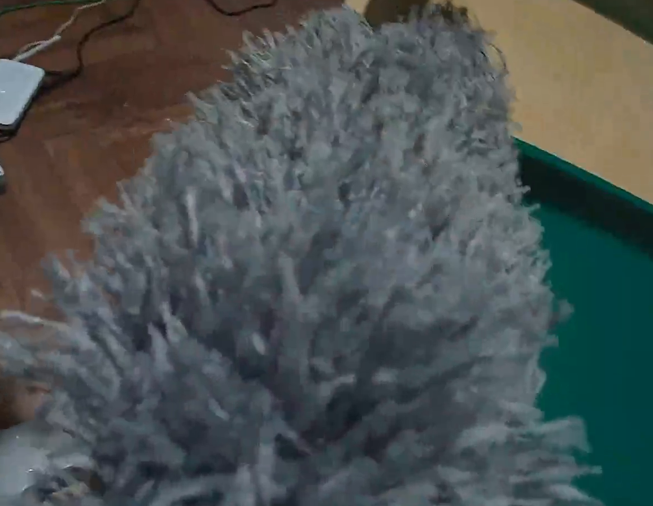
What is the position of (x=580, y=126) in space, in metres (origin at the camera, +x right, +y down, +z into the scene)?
(0.193, -0.098, 0.441)

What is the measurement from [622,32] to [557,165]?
322 millimetres

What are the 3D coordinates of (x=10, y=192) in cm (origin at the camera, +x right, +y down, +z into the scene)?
(-65.7, -14.7, 109.8)

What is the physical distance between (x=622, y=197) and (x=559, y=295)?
0.113 meters

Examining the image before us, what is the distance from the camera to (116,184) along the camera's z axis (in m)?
1.201

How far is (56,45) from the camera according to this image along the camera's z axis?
1.400 m

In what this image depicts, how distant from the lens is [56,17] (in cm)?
146.7

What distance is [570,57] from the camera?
1.640 feet

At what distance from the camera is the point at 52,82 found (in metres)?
1.319

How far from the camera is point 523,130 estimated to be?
40.9 cm

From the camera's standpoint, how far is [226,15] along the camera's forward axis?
5.533ft

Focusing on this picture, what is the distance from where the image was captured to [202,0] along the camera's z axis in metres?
1.693

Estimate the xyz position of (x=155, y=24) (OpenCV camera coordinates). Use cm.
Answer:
(-46.7, -65.6, 156.7)

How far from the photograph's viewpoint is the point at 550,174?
1.139ft

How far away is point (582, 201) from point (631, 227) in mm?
38
